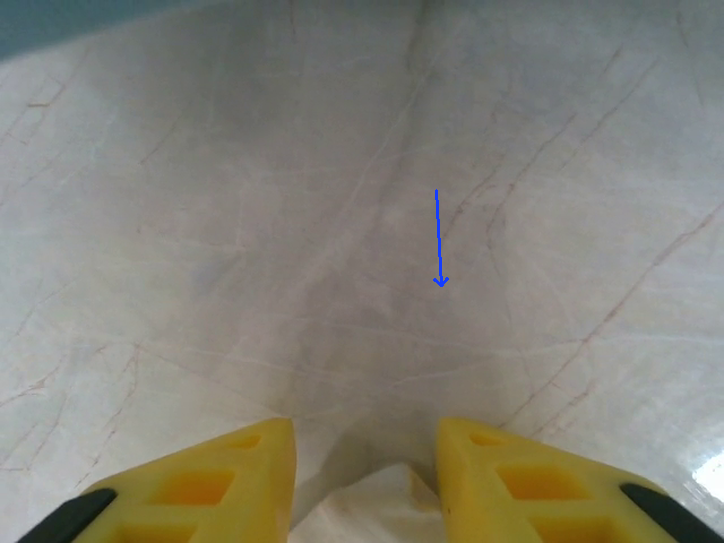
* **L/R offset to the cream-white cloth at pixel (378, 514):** Right: 3 millimetres
